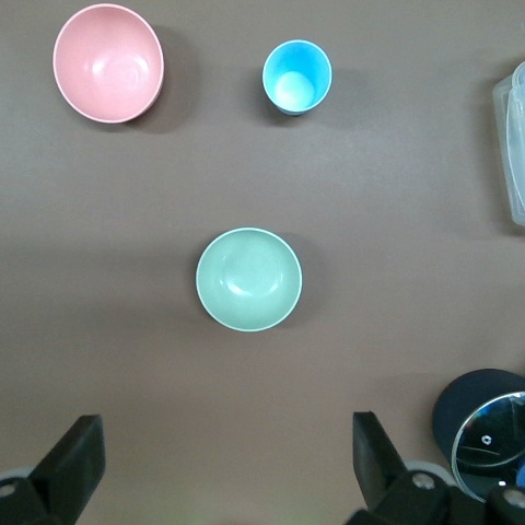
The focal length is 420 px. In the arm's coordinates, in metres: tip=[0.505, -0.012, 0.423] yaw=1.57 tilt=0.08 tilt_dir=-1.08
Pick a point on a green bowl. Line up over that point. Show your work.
Green bowl: pixel (248, 270)
Going straight down, the gripper lands at: (268, 261)
Gap right in the image ≈ -0.027 m
Gap up in the image ≈ -0.013 m
Image right, in the arm's axes = (cos(yaw), sin(yaw)) = (cos(1.57), sin(1.57)) = (0.001, 1.000)
Image up, in the arm's axes = (-sin(yaw), cos(yaw)) = (-1.000, 0.001)
Move = gap right × image right + gap up × image up = -0.027 × (0.001, 1.000) + (-0.013) × (-1.000, 0.001) = (0.013, -0.027) m
Target = tip + move = (0.505, -0.012) + (0.013, -0.027) = (0.518, -0.039) m
Distance to move = √(0.013² + (-0.027)²) = 0.030 m
Lined up before the move (within 0.02 m)? 0.030 ≥ 0.02, so no
